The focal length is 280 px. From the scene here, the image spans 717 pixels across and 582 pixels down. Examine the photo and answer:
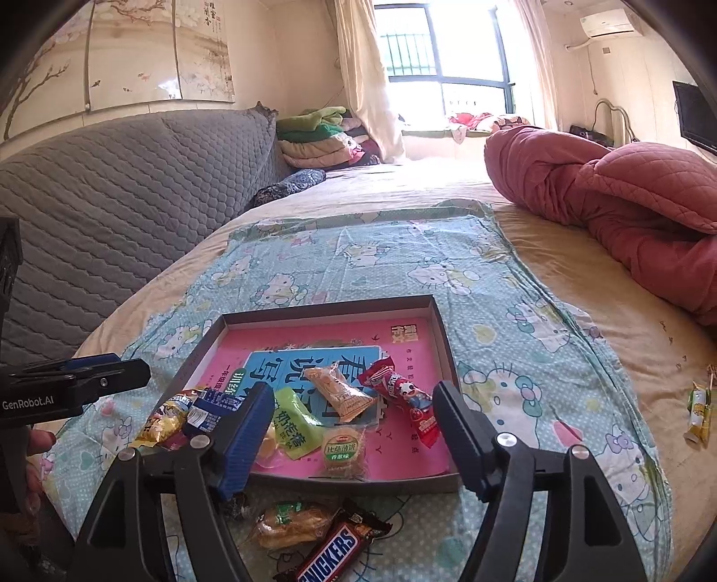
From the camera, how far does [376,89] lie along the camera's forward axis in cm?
192.6

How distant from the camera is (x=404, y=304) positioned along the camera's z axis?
33.9 cm

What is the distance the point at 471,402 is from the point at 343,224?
562 mm

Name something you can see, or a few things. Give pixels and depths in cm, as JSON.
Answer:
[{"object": "tray", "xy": [442, 333], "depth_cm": 27.7}]

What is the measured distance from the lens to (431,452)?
191mm

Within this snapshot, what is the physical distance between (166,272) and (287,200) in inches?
23.73

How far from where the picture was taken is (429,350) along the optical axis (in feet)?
0.961

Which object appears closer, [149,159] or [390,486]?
[390,486]

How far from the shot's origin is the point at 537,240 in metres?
0.485

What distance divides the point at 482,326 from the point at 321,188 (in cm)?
110.0

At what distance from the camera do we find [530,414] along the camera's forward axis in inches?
8.15

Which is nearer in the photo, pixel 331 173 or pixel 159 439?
pixel 159 439

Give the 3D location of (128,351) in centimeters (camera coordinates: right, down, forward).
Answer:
(-39.1, 6.6, 35.2)

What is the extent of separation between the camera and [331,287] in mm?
447

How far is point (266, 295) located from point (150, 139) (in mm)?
815

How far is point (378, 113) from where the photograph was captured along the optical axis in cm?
203.4

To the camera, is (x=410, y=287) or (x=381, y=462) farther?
(x=410, y=287)

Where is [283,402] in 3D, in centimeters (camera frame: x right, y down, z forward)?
(-6.7, 8.3, 24.2)
